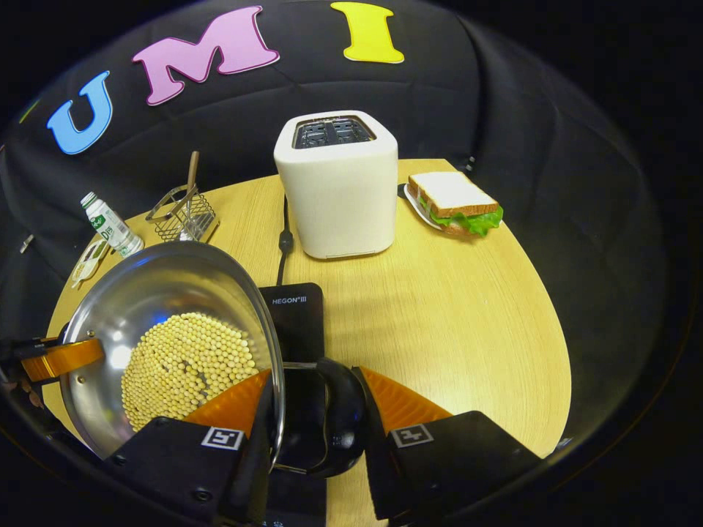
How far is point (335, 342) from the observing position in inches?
9.02

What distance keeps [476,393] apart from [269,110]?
2.366 ft

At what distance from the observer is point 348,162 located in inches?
7.25

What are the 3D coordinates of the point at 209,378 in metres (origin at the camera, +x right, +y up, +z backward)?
(-0.112, -0.108, -0.144)

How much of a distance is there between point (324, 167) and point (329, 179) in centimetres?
1.5

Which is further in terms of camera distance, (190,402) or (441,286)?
(441,286)

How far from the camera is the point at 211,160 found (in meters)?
0.520

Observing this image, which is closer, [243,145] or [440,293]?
[440,293]

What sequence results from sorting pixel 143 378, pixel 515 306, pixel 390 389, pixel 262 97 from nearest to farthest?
1. pixel 390 389
2. pixel 143 378
3. pixel 515 306
4. pixel 262 97

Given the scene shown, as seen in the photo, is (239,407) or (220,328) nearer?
(239,407)

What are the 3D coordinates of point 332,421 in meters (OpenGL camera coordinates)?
(-0.005, -0.079, -0.082)

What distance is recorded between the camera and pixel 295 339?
0.188m

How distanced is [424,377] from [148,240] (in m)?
0.604

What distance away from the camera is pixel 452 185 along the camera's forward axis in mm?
308

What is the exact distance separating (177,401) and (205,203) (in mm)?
359

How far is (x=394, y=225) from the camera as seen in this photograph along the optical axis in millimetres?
273

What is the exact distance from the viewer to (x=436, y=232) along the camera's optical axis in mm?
320

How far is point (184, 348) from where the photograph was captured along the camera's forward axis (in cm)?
16.0

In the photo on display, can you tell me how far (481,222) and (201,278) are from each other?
32.4 centimetres

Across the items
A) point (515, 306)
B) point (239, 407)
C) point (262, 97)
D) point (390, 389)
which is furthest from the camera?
point (262, 97)

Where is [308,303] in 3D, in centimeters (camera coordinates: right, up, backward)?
(-3.9, -4.2, -21.2)

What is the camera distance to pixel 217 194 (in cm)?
47.4

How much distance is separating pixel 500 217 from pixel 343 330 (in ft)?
0.866
